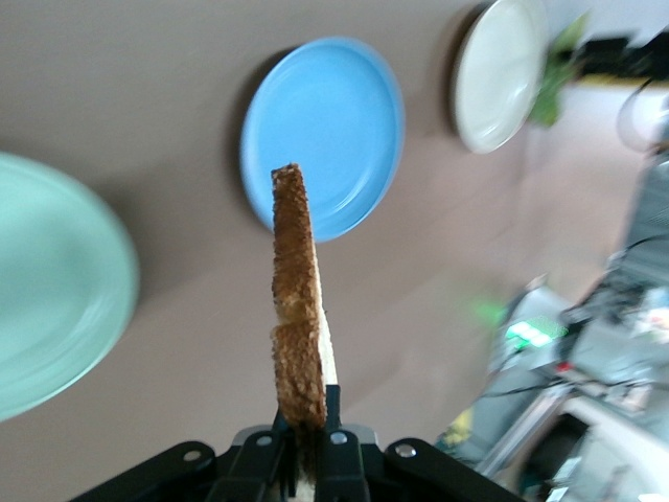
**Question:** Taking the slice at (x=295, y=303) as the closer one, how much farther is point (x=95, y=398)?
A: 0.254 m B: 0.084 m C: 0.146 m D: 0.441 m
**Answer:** A

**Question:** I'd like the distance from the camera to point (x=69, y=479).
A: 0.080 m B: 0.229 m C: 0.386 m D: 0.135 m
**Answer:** C

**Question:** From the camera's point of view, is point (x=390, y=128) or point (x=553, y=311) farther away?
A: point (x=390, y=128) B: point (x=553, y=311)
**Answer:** B

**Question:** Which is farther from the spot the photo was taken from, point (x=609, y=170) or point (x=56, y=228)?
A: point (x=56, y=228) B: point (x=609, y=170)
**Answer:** B

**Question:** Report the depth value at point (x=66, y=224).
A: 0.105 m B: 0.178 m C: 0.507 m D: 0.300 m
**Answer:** D

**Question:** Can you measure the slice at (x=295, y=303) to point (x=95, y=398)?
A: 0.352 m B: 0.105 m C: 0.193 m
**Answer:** A

